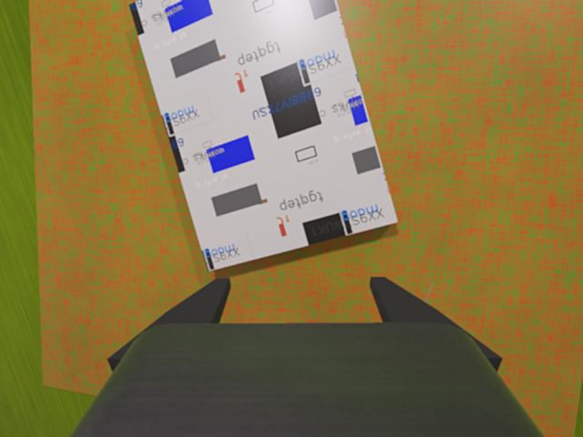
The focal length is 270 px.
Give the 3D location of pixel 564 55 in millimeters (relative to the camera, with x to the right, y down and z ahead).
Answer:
(151, -91, 149)

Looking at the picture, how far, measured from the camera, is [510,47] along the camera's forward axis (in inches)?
6.04

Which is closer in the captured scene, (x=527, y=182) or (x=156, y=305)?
(x=527, y=182)

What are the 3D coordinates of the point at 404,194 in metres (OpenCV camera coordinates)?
(0.071, -0.015, 0.169)

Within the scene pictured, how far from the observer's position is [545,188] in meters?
0.156

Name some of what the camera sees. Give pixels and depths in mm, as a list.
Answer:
- book (263, 123): 171 mm

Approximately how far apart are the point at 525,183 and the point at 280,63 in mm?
163

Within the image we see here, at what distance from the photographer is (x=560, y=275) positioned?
0.517 feet

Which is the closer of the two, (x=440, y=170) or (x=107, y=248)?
(x=440, y=170)

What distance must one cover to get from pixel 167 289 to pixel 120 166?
0.324 feet

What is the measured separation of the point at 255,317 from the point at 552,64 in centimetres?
23.7

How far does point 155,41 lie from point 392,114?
0.163 m

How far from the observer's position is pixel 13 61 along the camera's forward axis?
0.703ft

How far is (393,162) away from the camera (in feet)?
0.554

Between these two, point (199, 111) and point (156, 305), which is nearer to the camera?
point (199, 111)

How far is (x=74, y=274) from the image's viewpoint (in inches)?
8.52

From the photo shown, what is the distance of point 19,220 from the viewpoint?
8.86 inches

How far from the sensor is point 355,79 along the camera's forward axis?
0.524ft
